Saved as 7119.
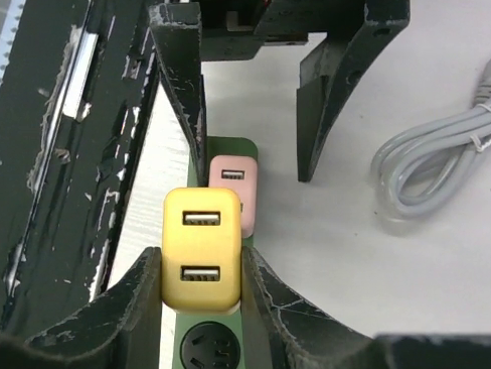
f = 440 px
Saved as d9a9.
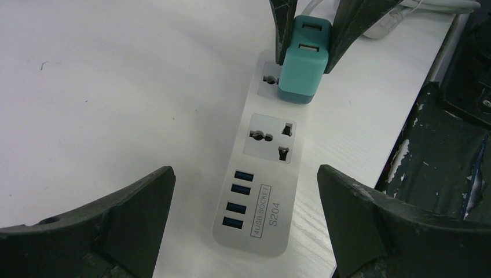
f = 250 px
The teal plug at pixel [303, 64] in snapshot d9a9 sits 6.0 inches from the camera.
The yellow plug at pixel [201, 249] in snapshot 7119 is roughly 1.0 inches across.
